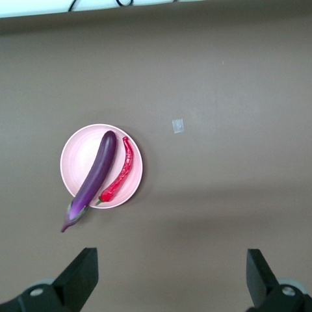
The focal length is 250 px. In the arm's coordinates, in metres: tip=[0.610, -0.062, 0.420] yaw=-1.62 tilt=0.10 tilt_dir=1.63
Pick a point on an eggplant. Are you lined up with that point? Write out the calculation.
Eggplant: pixel (96, 175)
Going straight down, the gripper lands at: (202, 167)
Offset right in the image ≈ -0.234 m
Offset up in the image ≈ -0.010 m
Image right, in the arm's axes = (cos(yaw), sin(yaw)) = (cos(-1.62), sin(-1.62)) = (-0.049, -0.999)
Image up, in the arm's axes = (-sin(yaw), cos(yaw)) = (0.999, -0.049)
Move = offset right · image right + offset up · image up = -0.234 · (-0.049, -0.999) + (-0.010) · (0.999, -0.049) = (0.001, 0.234) m
Target = tip + move = (0.610, -0.062) + (0.001, 0.234) = (0.611, 0.172) m
Distance to move = √(0.001² + 0.234²) = 0.234 m
Lined up (within 0.02 m)? 0.234 ≥ 0.02, so no
